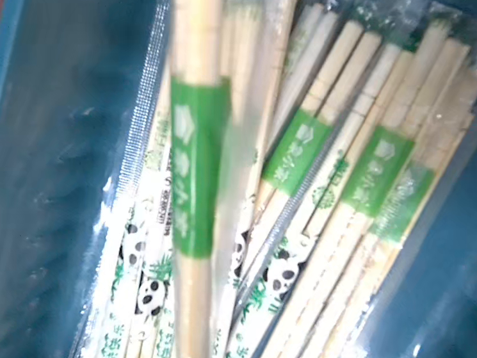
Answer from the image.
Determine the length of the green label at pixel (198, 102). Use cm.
3.2
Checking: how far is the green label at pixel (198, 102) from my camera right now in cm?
7.5
